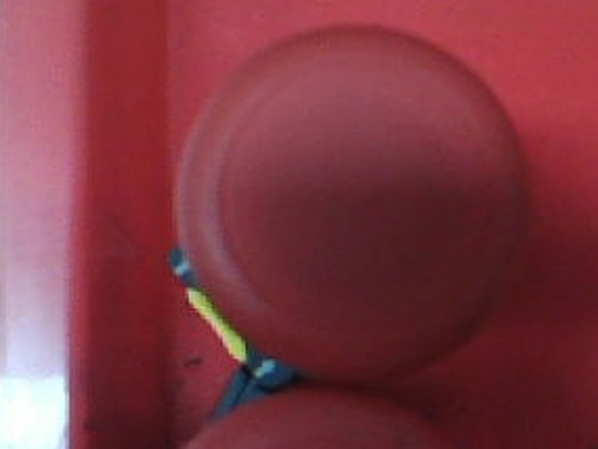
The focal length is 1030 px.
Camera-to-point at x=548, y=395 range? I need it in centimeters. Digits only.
18.3

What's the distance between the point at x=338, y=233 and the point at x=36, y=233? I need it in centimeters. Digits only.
6.2

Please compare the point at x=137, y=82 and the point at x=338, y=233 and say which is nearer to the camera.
point at x=338, y=233

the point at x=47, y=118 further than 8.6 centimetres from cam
Yes.

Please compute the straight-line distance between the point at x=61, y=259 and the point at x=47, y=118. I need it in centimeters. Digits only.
2.1

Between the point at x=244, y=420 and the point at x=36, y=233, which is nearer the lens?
point at x=244, y=420

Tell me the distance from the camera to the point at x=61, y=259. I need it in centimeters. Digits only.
15.1

